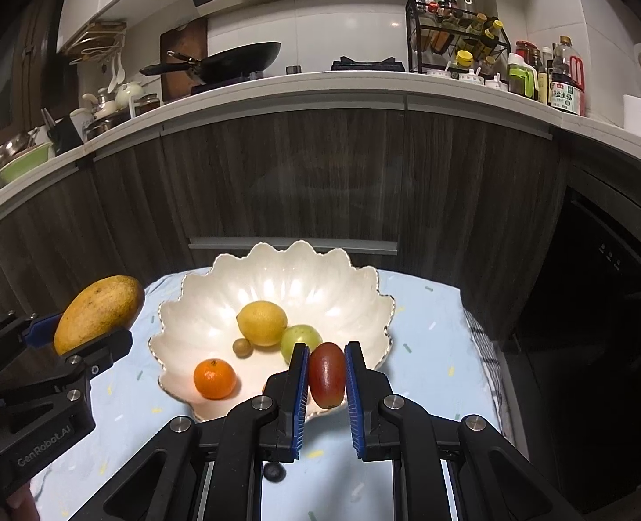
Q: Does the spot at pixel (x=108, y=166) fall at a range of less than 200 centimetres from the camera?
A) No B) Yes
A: B
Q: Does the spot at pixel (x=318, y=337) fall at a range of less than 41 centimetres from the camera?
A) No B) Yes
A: B
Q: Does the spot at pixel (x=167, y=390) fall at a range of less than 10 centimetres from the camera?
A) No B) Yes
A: A
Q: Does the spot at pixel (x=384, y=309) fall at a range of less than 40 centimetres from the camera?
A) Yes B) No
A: A
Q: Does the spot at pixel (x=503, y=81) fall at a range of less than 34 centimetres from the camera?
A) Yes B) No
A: B
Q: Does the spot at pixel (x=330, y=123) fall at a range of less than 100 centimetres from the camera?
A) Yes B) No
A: A
